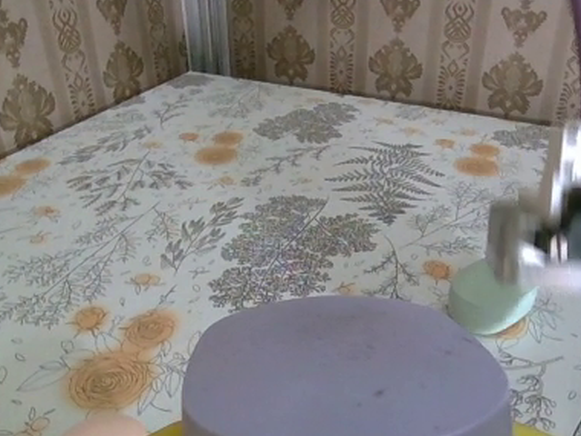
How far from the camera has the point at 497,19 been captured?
645mm

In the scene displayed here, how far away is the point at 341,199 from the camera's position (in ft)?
1.583

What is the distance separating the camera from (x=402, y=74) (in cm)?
72.5

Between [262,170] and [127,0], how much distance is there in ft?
0.992

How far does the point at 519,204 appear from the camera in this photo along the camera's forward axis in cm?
17.4

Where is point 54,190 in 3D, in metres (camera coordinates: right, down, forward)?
(-0.192, -0.022, 0.503)

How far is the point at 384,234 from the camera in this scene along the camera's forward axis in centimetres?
43.4

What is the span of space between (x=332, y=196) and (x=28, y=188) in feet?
0.819

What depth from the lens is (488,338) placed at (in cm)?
33.3

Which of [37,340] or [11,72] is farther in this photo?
[11,72]

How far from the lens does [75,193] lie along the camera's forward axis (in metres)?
0.500

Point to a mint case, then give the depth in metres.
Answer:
(490,305), 0.325 metres

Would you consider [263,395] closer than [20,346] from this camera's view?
Yes

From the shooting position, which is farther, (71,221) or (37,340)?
(71,221)

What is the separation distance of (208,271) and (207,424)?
0.343 metres

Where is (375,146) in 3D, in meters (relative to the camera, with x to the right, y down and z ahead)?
(0.083, -0.069, 0.575)

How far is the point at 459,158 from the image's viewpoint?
54.8 centimetres

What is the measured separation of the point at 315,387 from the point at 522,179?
0.490m
